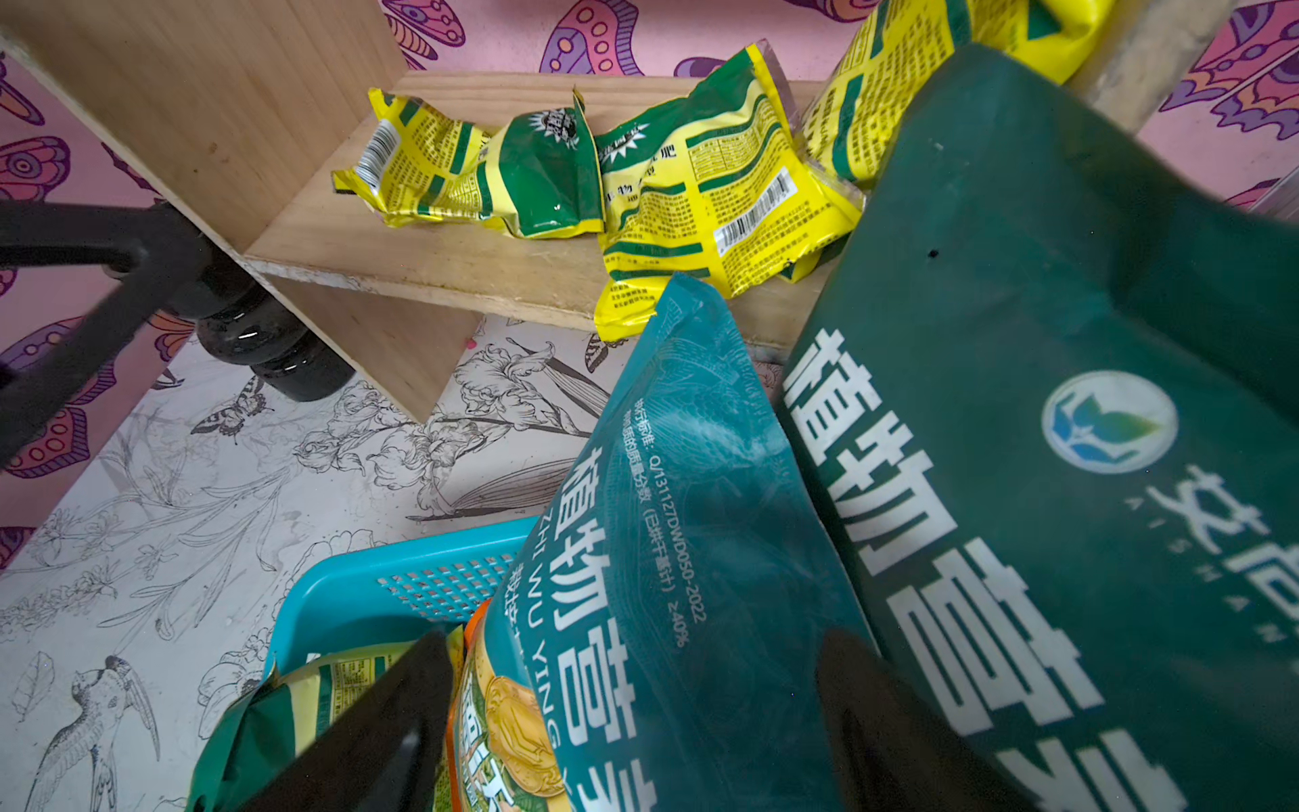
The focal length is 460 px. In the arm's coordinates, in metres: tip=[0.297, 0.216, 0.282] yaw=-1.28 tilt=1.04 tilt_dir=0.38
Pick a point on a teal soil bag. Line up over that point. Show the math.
Teal soil bag: at (667, 526)
Going straight down, the gripper lands at: (662, 673)
Gap right in the image ≈ 0.002 m
Gap up in the image ≈ 0.041 m
Image right, in the arm's axes = (cos(yaw), sin(yaw)) = (cos(-1.28), sin(-1.28)) = (0.287, -0.958)
Image up, in the arm's axes = (-sin(yaw), cos(yaw)) = (0.958, 0.287)
Move = gap right · image right + gap up · image up = 0.002 · (0.287, -0.958) + 0.041 · (0.958, 0.287) = (0.040, 0.010) m
New position = tip + move = (0.297, 0.216) + (0.040, 0.010) = (0.337, 0.226) m
Length of the move = √(0.040² + 0.010²) = 0.041 m
Lined up before moving (within 0.02 m)? 0.041 ≥ 0.02, so no
